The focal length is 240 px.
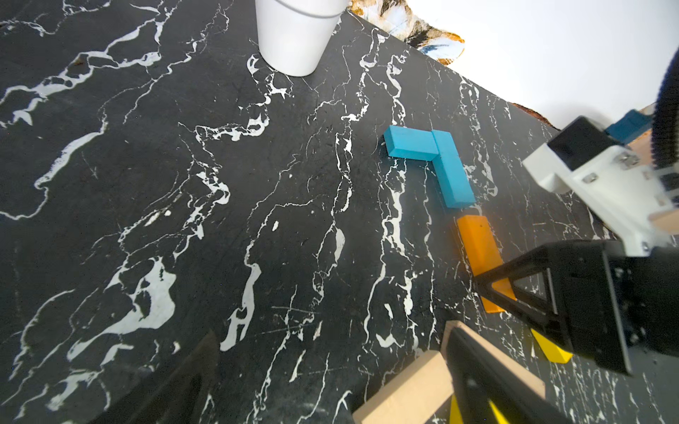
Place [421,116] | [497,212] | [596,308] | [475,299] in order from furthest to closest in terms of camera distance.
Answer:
[421,116]
[497,212]
[475,299]
[596,308]

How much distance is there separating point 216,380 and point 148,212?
111 millimetres

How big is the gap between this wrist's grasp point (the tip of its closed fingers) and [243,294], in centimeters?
9.0

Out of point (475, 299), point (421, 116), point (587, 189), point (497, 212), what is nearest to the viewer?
point (587, 189)

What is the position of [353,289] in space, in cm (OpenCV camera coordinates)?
(1.6, 6.2, 18.8)

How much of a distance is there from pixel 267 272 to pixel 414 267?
5.04 inches

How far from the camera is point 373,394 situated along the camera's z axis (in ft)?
0.537

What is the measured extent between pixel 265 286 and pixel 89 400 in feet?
0.321

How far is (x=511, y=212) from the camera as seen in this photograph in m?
0.289

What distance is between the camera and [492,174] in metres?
0.308

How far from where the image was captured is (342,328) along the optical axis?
174mm

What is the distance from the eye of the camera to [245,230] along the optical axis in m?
0.179

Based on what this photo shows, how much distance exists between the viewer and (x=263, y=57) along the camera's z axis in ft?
0.838

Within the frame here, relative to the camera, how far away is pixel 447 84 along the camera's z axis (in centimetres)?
36.2

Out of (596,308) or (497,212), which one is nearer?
(596,308)

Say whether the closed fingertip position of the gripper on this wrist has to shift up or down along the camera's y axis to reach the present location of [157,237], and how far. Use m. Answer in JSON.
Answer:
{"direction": "up", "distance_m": 0.031}

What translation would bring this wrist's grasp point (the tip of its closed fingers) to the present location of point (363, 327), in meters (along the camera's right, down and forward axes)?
(0.023, 0.035, 0.084)

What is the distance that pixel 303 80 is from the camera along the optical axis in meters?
0.263

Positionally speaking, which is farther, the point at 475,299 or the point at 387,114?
the point at 387,114

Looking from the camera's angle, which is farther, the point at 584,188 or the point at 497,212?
the point at 497,212

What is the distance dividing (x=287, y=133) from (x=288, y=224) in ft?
0.285

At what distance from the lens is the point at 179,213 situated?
0.168m

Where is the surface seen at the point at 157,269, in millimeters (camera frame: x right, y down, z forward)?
(-111, 38, 151)

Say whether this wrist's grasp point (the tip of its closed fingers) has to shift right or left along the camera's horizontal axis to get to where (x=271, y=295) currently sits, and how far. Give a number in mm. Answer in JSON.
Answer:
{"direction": "left", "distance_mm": 43}

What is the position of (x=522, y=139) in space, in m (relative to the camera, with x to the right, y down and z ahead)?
(0.297, -0.098, 0.372)

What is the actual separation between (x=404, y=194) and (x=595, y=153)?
0.440 feet

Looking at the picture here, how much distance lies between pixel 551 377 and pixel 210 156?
35.0cm
